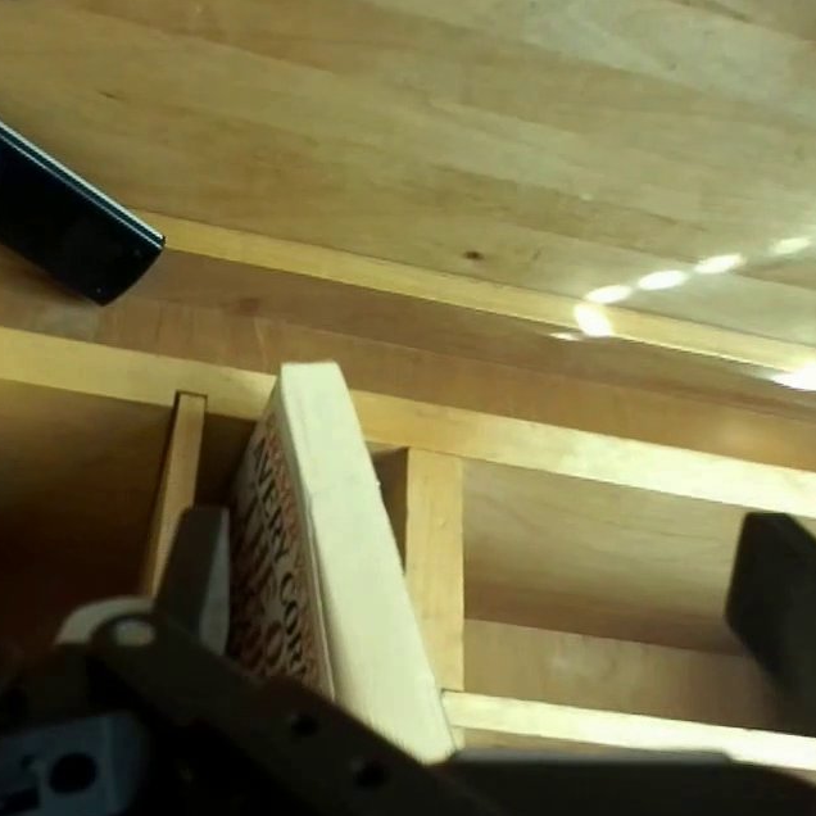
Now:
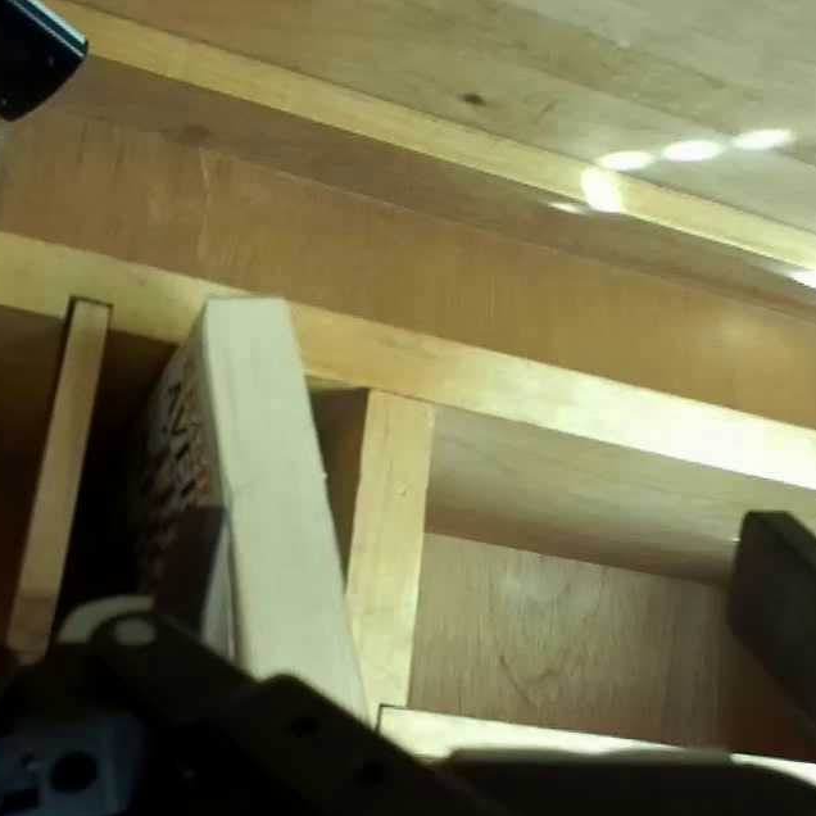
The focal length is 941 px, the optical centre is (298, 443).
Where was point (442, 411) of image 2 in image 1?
[468, 464]
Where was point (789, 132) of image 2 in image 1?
[739, 255]
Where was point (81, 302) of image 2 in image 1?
[184, 394]
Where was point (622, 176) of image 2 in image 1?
[609, 307]
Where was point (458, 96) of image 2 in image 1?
[461, 255]
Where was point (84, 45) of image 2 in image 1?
[161, 240]
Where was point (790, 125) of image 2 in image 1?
[738, 249]
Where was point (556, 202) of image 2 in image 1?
[554, 332]
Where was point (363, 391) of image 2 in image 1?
[404, 450]
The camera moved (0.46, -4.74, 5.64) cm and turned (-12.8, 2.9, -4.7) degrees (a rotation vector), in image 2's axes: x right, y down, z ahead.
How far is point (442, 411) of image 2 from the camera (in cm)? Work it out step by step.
Same point in image 1: (468, 464)
Lens distortion: small
With the camera's turn undone = (468, 464) rotated by (12.8, -2.9, 4.7) degrees = (428, 264)
Shift in y = 264 − 411 = -147 px
Pixels from centre = 264 − 443 = -179 px
Depth = (focal length × move down − pixels from centre × move ahead) / shift = (941 × (-4.74) − (-179) × 5.64) / (-147) = (-4460.34 − (-1009.56)) / (-147) = -3450.78 / (-147) = 23.5 cm
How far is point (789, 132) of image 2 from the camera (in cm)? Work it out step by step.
Same point in image 1: (739, 255)
Lens distortion: small
With the camera's turn undone = (739, 255) rotated by (12.8, -2.9, 4.7) degrees = (733, 68)
Shift in y = 68 − 132 = -64 px
Pixels from centre = 68 − 443 = -375 px
Depth = (focal length × move down − pixels from centre × move ahead) / shift = (941 × (-4.74) − (-375) × 5.64) / (-64) = (-4460.34 − (-2115)) / (-64) = -2345.34 / (-64) = 36.6 cm
